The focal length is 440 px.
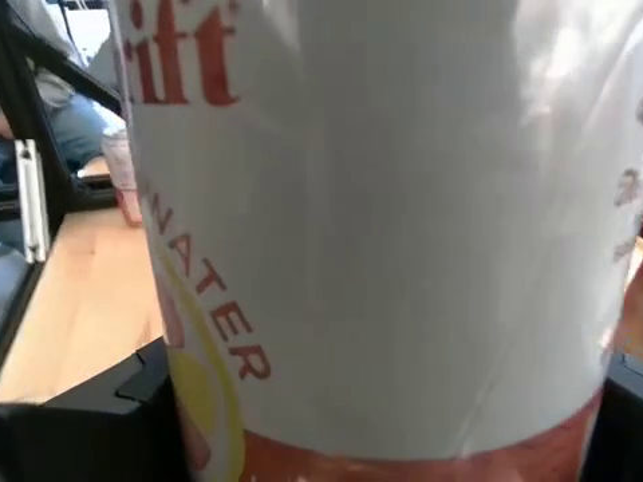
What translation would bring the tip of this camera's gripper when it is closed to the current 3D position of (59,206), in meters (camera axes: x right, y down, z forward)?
(-0.367, -0.065, 0.485)

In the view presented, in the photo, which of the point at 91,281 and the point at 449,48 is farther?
the point at 91,281

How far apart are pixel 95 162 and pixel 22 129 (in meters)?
0.19

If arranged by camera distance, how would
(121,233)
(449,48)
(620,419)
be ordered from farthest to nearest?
(121,233)
(620,419)
(449,48)

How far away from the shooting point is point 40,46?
19.64 inches

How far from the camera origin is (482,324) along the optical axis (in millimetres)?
49

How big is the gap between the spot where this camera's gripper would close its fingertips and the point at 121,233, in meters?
0.53

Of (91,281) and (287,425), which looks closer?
(287,425)

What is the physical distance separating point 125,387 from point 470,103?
60mm

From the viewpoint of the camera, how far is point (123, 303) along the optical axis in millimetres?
459

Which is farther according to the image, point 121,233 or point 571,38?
point 121,233

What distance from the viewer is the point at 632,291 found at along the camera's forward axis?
0.17 m

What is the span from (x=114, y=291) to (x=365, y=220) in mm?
490

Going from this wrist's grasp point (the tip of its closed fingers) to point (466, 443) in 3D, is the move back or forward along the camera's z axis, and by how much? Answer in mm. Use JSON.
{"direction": "back", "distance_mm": 56}

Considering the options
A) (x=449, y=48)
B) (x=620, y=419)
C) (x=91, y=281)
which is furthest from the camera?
(x=91, y=281)

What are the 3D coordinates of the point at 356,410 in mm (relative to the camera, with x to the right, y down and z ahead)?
(4, 20, 52)

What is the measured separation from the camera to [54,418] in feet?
0.14

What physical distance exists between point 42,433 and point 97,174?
27.39 inches

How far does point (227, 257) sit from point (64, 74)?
582 millimetres

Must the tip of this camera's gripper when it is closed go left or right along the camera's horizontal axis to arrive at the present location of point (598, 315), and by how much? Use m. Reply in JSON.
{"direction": "right", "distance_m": 0.023}

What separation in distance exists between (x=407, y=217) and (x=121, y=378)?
50 millimetres

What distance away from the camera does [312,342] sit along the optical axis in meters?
0.05

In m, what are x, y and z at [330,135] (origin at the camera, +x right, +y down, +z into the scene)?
(0.001, -0.011, 0.044)

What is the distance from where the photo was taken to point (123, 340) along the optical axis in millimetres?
416

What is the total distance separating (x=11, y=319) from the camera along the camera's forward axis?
441 mm

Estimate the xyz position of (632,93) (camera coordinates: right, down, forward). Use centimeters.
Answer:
(3.4, -1.6, 4.7)

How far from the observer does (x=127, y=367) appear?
7.0 centimetres
